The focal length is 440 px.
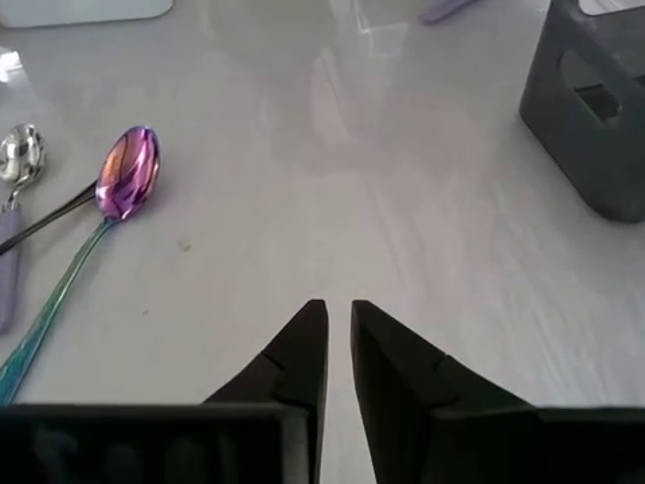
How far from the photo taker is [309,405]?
61 mm

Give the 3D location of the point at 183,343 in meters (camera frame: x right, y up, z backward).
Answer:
(-0.075, -0.055, -0.232)

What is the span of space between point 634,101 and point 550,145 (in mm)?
79

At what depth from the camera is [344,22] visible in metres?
0.417

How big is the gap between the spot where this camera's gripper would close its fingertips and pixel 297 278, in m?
0.148

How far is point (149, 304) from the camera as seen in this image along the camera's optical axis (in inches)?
9.67

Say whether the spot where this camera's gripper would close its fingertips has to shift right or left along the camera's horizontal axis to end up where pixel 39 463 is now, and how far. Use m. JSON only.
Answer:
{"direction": "left", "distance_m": 0.027}

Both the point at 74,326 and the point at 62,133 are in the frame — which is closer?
the point at 74,326

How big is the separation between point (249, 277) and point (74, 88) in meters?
0.259

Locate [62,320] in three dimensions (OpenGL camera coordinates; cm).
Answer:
(-14.9, -4.5, -24.0)

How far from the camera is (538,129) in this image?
0.315 meters

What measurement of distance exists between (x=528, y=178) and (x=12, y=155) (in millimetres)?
361

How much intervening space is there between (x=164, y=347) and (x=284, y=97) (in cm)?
22.0

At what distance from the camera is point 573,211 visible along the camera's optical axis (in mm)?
284

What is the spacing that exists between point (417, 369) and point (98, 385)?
0.670ft

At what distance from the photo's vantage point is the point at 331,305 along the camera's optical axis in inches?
9.68

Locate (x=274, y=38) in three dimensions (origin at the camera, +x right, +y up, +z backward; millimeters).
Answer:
(-45, 189, -404)

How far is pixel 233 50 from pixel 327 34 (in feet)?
0.290

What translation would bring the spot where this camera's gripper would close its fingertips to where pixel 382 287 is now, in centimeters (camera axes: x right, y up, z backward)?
(3.0, -0.7, -14.3)

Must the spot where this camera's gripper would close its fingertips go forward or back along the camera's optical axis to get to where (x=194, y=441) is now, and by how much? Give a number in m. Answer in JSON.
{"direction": "back", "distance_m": 0.075}

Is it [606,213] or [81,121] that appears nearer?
[606,213]

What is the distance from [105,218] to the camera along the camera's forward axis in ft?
0.916

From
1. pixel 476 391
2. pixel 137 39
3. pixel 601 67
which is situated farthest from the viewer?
pixel 137 39

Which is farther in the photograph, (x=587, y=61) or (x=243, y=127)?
(x=243, y=127)

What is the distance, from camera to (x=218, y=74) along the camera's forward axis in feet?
1.229

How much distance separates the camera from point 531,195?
11.53 inches

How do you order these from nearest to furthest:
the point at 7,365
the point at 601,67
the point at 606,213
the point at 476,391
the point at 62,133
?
the point at 476,391, the point at 7,365, the point at 601,67, the point at 606,213, the point at 62,133
